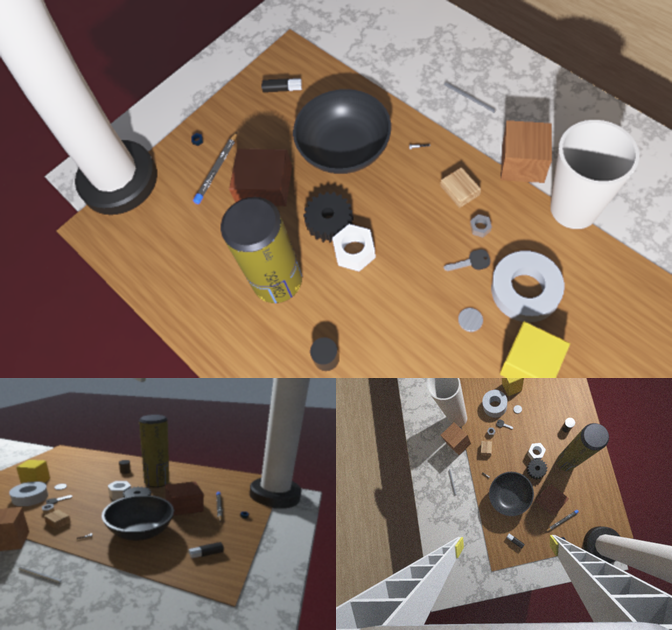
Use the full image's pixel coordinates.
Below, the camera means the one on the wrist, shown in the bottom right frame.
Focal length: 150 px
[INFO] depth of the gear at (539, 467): 39.6 cm.
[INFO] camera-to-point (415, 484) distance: 40.5 cm.
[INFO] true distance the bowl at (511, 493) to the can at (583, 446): 18.9 cm.
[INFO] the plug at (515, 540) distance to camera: 38.0 cm.
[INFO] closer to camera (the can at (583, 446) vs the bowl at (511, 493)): The can.
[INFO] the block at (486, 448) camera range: 40.0 cm.
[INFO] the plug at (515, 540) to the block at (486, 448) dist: 24.9 cm.
